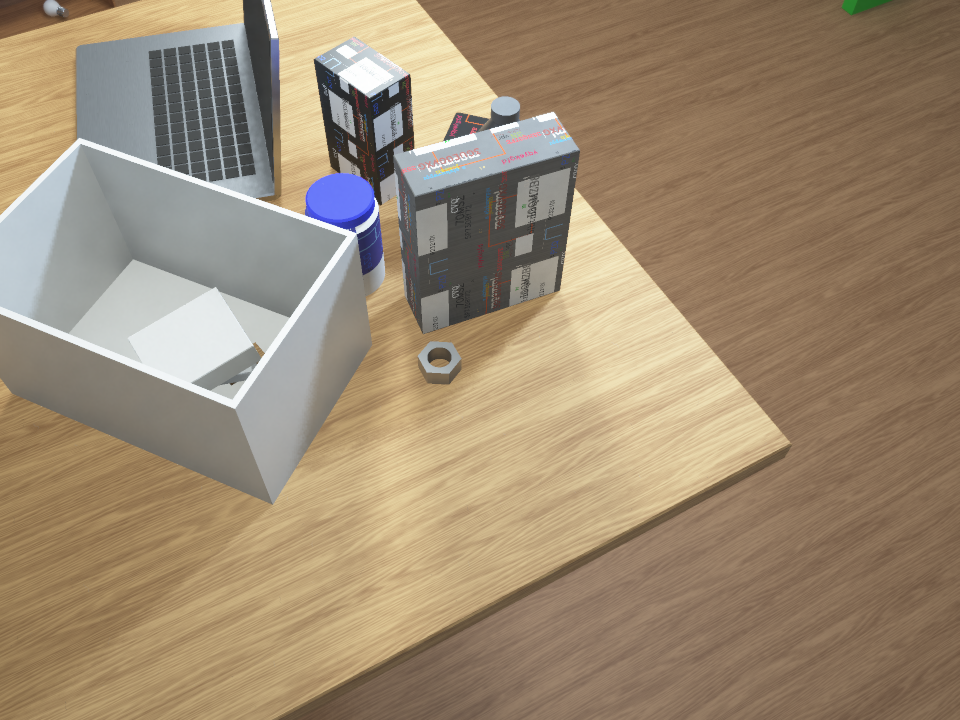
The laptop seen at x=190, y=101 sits 113.0 cm from the camera.
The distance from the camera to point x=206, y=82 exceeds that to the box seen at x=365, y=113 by 20.5 cm.
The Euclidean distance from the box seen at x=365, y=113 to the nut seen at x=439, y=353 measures 26.7 cm.
